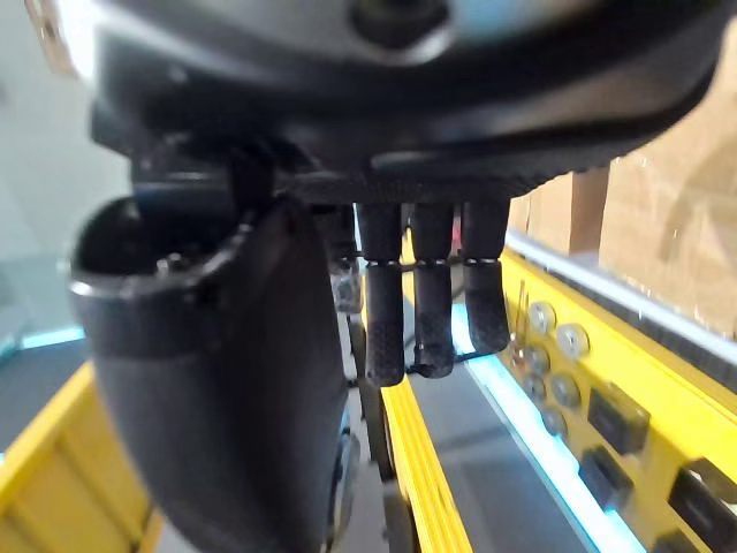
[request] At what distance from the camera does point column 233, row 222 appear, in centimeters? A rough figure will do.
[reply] 5 cm
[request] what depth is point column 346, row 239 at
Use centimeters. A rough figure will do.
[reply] 13 cm
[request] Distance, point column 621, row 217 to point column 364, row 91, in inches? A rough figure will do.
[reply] 12 in
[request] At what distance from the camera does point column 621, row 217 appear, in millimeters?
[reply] 286 mm
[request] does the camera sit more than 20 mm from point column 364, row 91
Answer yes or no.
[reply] yes
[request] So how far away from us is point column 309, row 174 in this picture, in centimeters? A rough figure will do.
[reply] 6 cm
